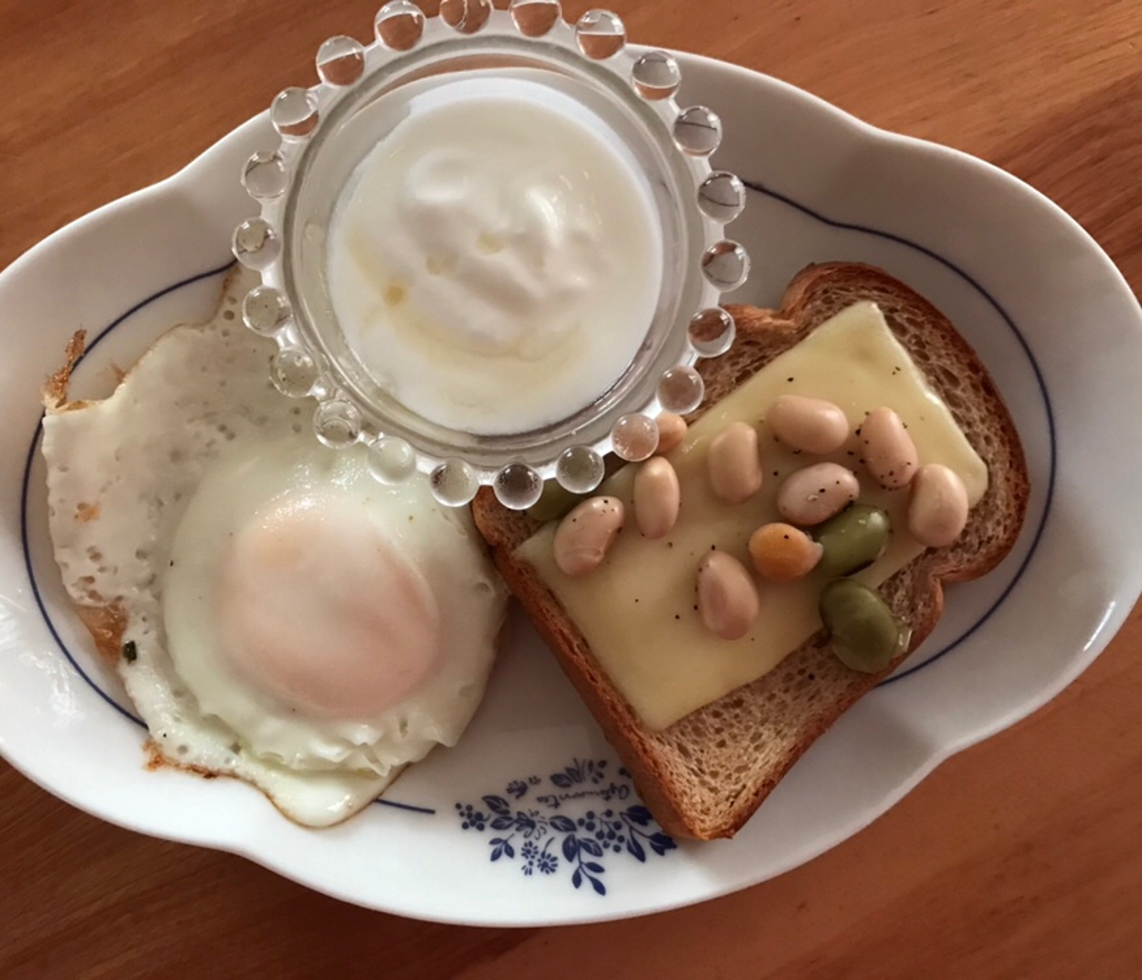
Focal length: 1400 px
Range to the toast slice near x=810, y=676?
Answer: about 31.3 centimeters
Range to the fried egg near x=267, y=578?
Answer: about 30.6 centimeters
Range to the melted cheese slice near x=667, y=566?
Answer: about 29.9 centimeters
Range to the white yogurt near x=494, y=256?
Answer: about 26.4 centimeters
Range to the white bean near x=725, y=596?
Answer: about 29.2 centimeters
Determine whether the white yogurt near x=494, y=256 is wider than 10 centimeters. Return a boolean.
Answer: false
